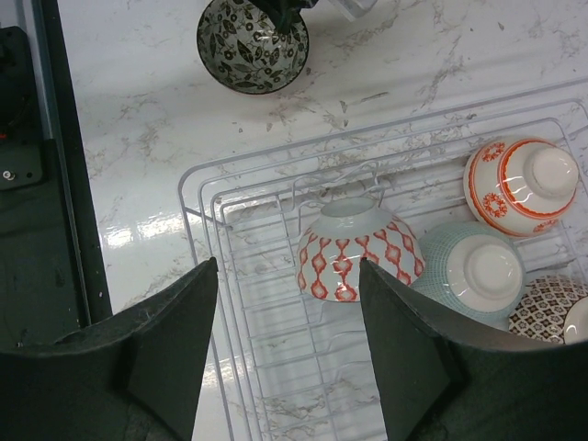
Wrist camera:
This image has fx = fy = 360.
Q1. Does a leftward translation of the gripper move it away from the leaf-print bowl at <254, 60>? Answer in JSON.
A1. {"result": false}

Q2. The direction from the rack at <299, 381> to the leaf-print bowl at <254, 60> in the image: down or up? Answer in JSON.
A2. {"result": "up"}

